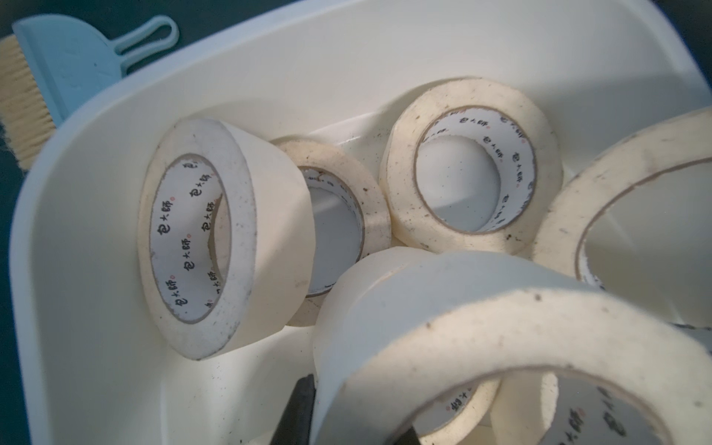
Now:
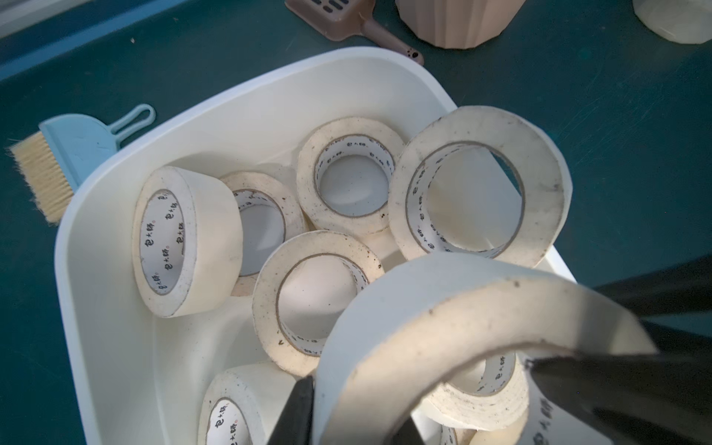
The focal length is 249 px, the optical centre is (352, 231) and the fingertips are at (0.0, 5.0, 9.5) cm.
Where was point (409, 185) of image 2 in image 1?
[603, 209]
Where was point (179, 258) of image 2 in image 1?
[203, 253]
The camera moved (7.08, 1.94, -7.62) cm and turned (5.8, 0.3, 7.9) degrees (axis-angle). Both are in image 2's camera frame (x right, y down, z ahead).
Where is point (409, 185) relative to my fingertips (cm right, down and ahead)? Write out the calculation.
In image 1: (603, 209)
Lens distortion: small
Corrected for the turn = (603, 209) rotated by (-5.8, -0.3, -7.9) degrees = (594, 201)
Disparity in x = 594 − 409 = 185 px
Pixels from centre = 594 − 352 = 242 px
Depth = (focal length × move right − pixels from centre × move ahead) / disparity = (249 × 7.08 − 242 × (-7.62)) / 185 = (1762.92 − (-1844.04)) / 185 = 3606.96 / 185 = 19.5 cm
Right of the camera ≈ 4.5 cm
Down from the camera ≈ -3.4 cm
Offset = (right, down, depth) − fingertips = (4.5, -3.4, 19.5) − (0.0, 5.0, 9.5) = (4.5, -8.4, 10.0) cm
Between the fingers? no
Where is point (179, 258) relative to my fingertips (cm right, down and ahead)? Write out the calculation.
In image 1: (203, 253)
Lens distortion: small
Corrected for the turn = (203, 253) rotated by (-5.8, -0.3, -7.9) degrees = (205, 300)
Disparity in y = 300 − 258 = 42 px
Pixels from centre = 300 − 231 = 69 px
Depth = (focal length × move down − pixels from centre × move ahead) / disparity = (249 × 1.94 − 69 × (-7.62)) / 42 = (483.06 − (-525.78)) / 42 = 1008.84 / 42 = 24.0 cm
Right of the camera ≈ -16.7 cm
Down from the camera ≈ 2.4 cm
Offset = (right, down, depth) − fingertips = (-16.7, 2.4, 24.0) − (0.0, 5.0, 9.5) = (-16.7, -2.6, 14.5) cm
Between the fingers? no
